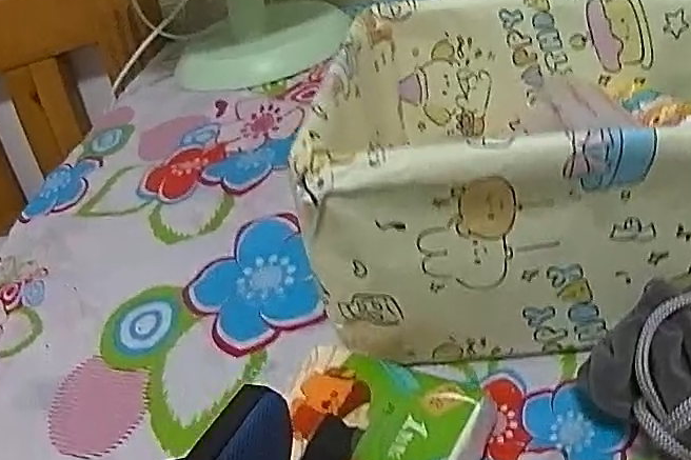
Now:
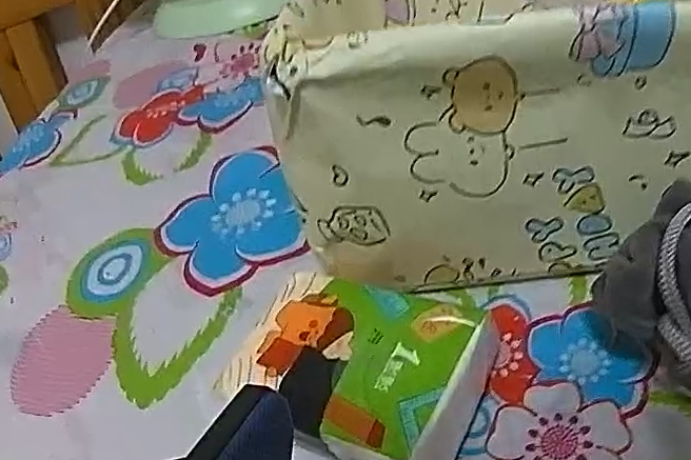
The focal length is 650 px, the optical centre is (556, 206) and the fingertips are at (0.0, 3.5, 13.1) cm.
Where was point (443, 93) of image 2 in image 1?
[451, 204]
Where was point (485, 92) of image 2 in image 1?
[487, 203]
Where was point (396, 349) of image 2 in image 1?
[407, 421]
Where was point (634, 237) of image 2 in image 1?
[616, 330]
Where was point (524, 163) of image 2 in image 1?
[521, 262]
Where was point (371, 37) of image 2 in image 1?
[389, 155]
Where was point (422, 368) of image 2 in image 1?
[430, 440]
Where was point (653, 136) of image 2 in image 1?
[637, 239]
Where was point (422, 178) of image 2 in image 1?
[432, 273]
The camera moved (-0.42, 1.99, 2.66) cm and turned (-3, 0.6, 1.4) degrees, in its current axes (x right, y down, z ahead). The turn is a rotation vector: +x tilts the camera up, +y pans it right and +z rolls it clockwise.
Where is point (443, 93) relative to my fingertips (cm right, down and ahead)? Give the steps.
Match in image 1: (451, 204)
Lens distortion: small
With the camera's turn undone = (451, 204) rotated by (3, -0.6, -1.4) degrees = (443, 173)
Shift in y = 173 - 93 = 80 px
Pixels from centre = 173 - 206 = -33 px
Depth = (focal length * move down - pixels from centre * move ahead) / shift = (650 * 1.99 - (-33) * 2.66) / 80 = (1293.5 - (-87.78)) / 80 = 1381.28 / 80 = 17.3 cm
Right of the camera = (x - centre x) * depth / focal length = (443 - 556) * 17.3 / 650 = -3.0 cm
Down from the camera = (y - centre y) * depth / focal length = (93 - 206) * 17.3 / 650 = -3.0 cm
From the fingertips = (right, down, depth) - fingertips = (-3.0, -3.0, 17.3) - (0.0, 3.5, 13.1) = (-3.0, -6.5, 4.2) cm
Between the fingers? no
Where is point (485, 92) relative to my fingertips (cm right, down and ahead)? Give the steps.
Match in image 1: (487, 203)
Lens distortion: small
With the camera's turn undone = (487, 203) rotated by (3, -0.6, -1.4) degrees = (480, 171)
Shift in y = 171 - 92 = 79 px
Pixels from centre = 171 - 206 = -35 px
Depth = (focal length * move down - pixels from centre * move ahead) / shift = (650 * 1.99 - (-35) * 2.66) / 79 = (1293.5 - (-93.1)) / 79 = 1386.6 / 79 = 17.6 cm
Right of the camera = (x - centre x) * depth / focal length = (485 - 556) * 17.6 / 650 = -1.9 cm
Down from the camera = (y - centre y) * depth / focal length = (92 - 206) * 17.6 / 650 = -3.1 cm
From the fingertips = (right, down, depth) - fingertips = (-1.9, -3.1, 17.6) - (0.0, 3.5, 13.1) = (-1.9, -6.6, 4.5) cm
Between the fingers? no
